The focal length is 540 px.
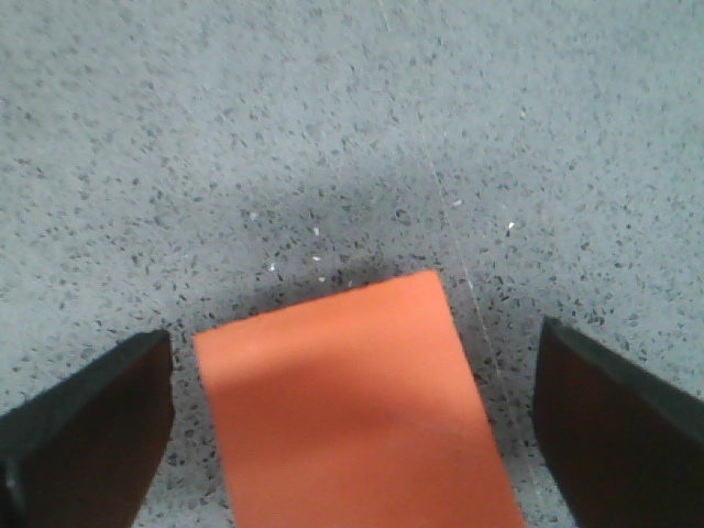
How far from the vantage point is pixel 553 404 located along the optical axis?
9.8cm

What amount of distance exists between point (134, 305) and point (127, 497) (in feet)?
0.332

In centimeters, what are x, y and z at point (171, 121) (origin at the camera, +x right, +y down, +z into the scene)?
(-6.7, -4.4, 20.1)

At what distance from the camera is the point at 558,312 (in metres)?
0.197

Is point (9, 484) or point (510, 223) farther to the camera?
point (510, 223)

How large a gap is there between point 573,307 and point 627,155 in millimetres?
72

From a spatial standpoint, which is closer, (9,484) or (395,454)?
(9,484)

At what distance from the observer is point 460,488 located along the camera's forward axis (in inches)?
4.51

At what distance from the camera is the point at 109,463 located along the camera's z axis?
0.080 meters

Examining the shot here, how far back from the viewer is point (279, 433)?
4.48 inches

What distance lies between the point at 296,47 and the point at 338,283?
0.099 m

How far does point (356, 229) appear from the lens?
0.197m

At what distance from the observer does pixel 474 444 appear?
118 millimetres

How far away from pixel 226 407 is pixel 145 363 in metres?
0.028

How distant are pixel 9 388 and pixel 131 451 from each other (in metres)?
0.104

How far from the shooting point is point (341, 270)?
0.191m

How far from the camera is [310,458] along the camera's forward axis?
0.113 m

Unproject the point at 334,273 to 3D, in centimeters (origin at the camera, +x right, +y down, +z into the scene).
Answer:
(-0.6, 1.2, 19.1)

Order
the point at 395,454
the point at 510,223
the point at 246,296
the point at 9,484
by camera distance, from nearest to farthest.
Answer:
the point at 9,484, the point at 395,454, the point at 246,296, the point at 510,223

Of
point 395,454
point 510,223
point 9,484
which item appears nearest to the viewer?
point 9,484

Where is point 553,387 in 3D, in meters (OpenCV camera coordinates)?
(0.036, 0.027, 0.098)

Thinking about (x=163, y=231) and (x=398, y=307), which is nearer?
(x=398, y=307)

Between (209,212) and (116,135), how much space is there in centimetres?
4.5
